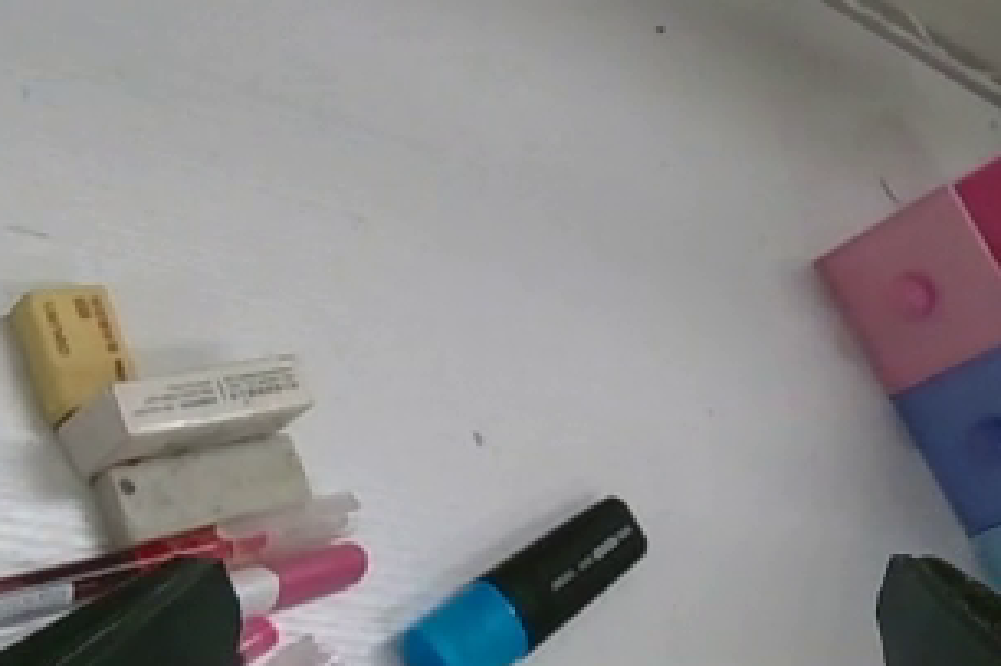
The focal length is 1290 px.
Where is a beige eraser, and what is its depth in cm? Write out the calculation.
Position in the image: (63, 329)
Opposite edges: (51, 291), (91, 395)
Size in pixels = √((91 − 51)² + (395 − 291)²) = 111 px
Physical size ≈ 2.9 cm
Distance from the camera = focal length × physical size / size in pixels = 1290 × 2.9 / 111 = 33.7 cm
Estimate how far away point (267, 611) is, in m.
0.340
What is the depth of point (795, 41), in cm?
67.1
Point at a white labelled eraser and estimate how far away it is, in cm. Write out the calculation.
Position in the image: (175, 493)
Opposite edges: (101, 509), (303, 466)
Size in pixels = √((303 − 101)² + (509 − 466)²) = 207 px
Physical size ≈ 5.6 cm
Distance from the camera = focal length × physical size / size in pixels = 1290 × 5.6 / 207 = 34.9 cm
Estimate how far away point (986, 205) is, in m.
0.704
